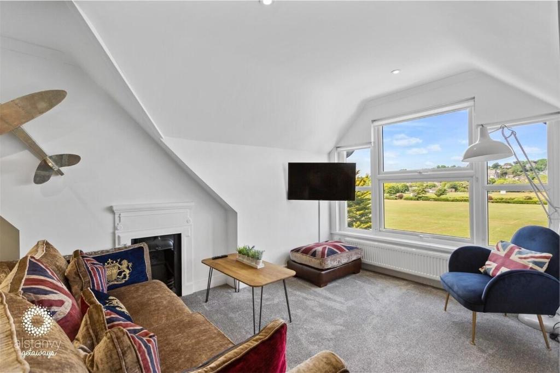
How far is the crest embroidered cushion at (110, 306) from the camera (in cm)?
121.7
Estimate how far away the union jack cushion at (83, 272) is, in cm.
172.1
